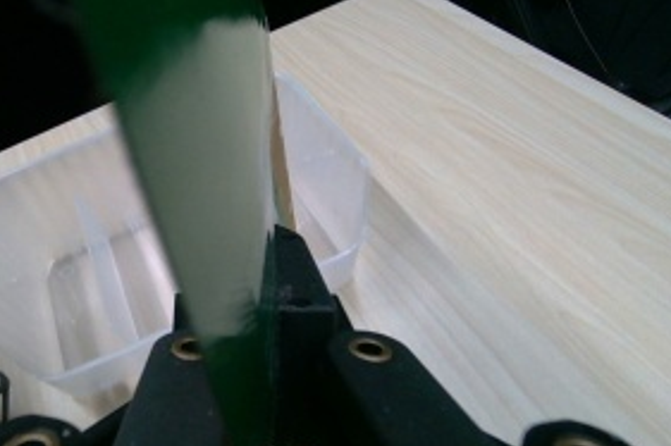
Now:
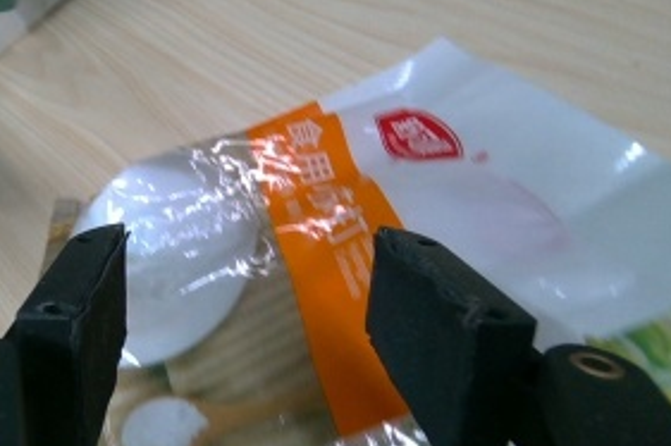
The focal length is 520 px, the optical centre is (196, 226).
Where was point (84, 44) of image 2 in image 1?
hidden
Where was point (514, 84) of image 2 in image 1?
out of view
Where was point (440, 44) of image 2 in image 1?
out of view
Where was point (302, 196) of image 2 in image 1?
out of view
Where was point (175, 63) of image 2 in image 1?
out of view
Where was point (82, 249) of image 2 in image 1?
on the gripper
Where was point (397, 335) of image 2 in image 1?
on the gripper
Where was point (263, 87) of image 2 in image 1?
out of view
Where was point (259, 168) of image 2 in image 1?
out of view
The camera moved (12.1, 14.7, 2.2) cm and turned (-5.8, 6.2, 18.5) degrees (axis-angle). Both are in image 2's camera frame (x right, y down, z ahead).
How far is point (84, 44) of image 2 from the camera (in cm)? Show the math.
Same point in image 1: hidden, so can't triangulate
Estimated depth ≈ 31.2 cm
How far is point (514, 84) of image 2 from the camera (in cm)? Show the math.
Same point in image 1: out of view, so can't triangulate
Estimated depth ≈ 17.8 cm
